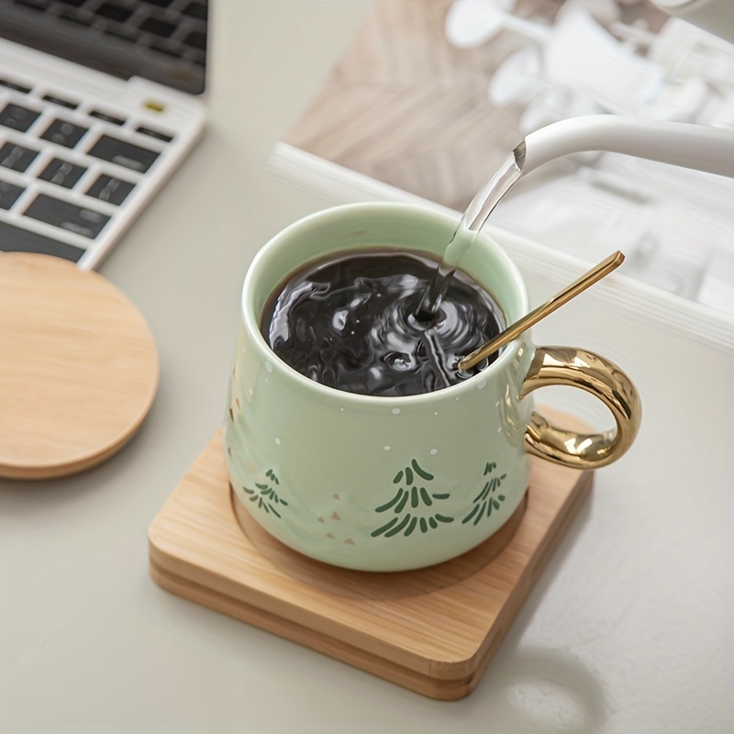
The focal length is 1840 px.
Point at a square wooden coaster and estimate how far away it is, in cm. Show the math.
Position in the image: (361, 605)
Edges: (152, 561), (527, 594)
Span in the image = sqrt((527 - 152)^2 + (594 - 561)^2) = 376 px
Physical span: about 11.6 cm
Distance = focal length * physical span / span in the image = 1840 * 11.6 / 376 = 56.8 cm
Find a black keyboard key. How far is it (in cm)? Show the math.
Position in the image: (67, 216)
Edges: (29, 205), (104, 226)
Span in the image = sqrt((104 - 29)^2 + (226 - 205)^2) = 78 px
Physical span: about 2.9 cm
Distance = focal length * physical span / span in the image = 1840 * 2.9 / 78 = 68.4 cm
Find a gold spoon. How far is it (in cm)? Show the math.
Position in the image: (541, 312)
Edges: (459, 369), (622, 255)
Span in the image = sqrt((622 - 459)^2 + (369 - 255)^2) = 199 px
Physical span: about 5.6 cm
Distance = focal length * physical span / span in the image = 1840 * 5.6 / 199 = 51.8 cm
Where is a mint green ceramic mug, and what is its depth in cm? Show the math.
Position in the image: (400, 441)
Edges: (227, 419), (639, 416)
Span in the image = sqrt((639 - 227)^2 + (419 - 416)^2) = 412 px
Physical span: about 12.0 cm
Distance = focal length * physical span / span in the image = 1840 * 12.0 / 412 = 53.6 cm
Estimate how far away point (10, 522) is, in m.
0.598
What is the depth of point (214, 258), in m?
0.691
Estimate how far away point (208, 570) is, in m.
0.566
